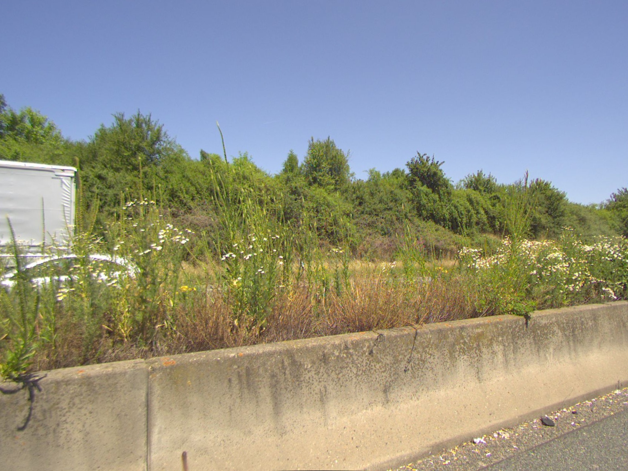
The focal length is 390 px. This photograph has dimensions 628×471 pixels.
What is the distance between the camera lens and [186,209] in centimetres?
2568

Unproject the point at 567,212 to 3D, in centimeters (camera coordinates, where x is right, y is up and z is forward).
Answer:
(3272, 289, 4909)

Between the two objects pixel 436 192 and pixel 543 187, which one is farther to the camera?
pixel 543 187

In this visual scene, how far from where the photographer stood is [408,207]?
1403 inches

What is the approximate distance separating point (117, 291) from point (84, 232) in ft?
1.89

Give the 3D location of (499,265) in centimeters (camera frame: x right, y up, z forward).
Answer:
(197, -31, 405)

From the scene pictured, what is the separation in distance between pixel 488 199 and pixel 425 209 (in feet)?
34.3

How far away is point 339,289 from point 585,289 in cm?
345

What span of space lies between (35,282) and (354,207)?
30.7m

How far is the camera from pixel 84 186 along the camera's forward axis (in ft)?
8.20

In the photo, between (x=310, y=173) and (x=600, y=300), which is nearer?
(x=600, y=300)

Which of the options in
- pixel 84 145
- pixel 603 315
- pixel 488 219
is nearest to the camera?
pixel 603 315

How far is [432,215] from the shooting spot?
37.2m

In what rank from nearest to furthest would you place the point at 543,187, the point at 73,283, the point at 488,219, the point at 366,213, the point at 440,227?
1. the point at 73,283
2. the point at 366,213
3. the point at 440,227
4. the point at 488,219
5. the point at 543,187

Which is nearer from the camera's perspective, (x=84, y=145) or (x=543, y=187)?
(x=84, y=145)

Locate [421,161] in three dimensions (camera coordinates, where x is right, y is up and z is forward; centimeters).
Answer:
(1099, 724, 3909)

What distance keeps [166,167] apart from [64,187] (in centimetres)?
2640

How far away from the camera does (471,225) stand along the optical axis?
40.1 meters

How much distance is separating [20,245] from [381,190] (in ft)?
108

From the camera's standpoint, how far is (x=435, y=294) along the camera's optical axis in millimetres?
3677

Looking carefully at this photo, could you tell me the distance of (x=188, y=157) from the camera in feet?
96.1

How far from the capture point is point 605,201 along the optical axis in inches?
2335

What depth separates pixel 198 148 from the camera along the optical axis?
35.4m
